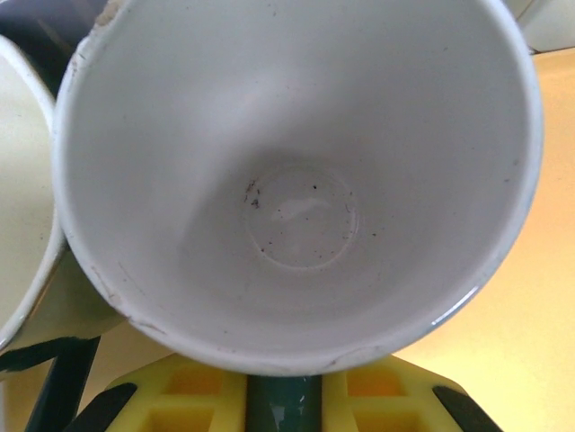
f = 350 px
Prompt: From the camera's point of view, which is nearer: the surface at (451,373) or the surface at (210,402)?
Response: the surface at (210,402)

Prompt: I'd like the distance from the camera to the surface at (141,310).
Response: 57 millimeters

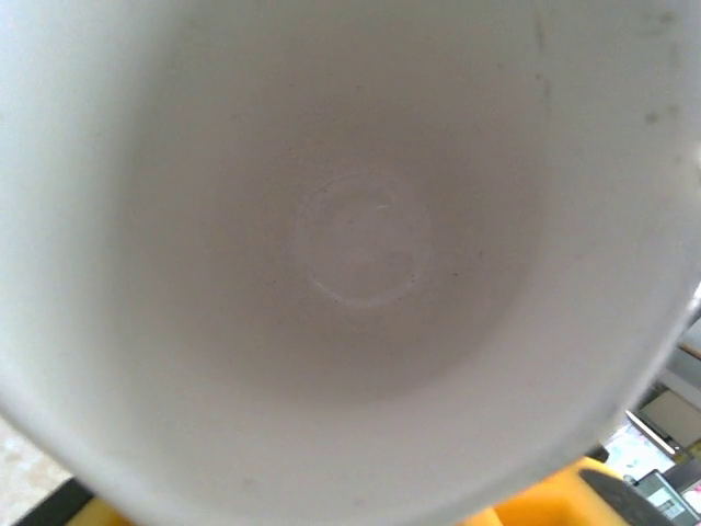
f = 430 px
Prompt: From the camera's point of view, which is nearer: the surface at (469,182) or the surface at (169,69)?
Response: the surface at (169,69)

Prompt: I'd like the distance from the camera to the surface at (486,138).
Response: 93 millimeters

